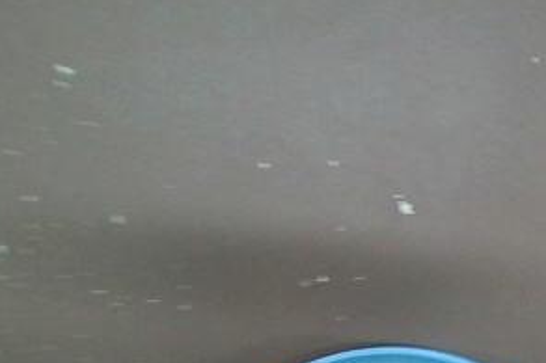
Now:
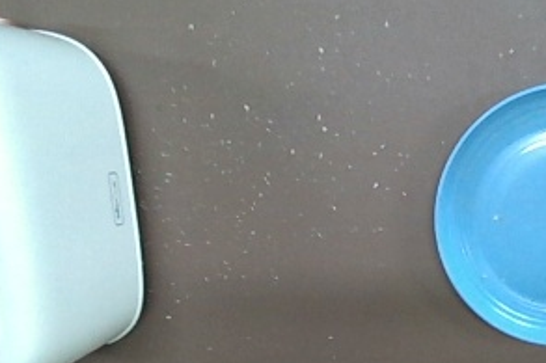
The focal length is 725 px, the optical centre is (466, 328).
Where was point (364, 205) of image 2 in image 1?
out of view
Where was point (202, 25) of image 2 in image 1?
out of view
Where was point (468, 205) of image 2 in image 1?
out of view
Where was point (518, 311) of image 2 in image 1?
out of view
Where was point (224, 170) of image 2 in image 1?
out of view
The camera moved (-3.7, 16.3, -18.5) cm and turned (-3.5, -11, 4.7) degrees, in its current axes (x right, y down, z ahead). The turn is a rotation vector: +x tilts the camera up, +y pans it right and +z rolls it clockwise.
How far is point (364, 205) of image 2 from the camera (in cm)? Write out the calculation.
Same point in image 1: out of view, so can't triangulate
Depth ≈ 56.0 cm
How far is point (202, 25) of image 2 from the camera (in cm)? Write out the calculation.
Same point in image 1: out of view, so can't triangulate
Depth ≈ 52.2 cm
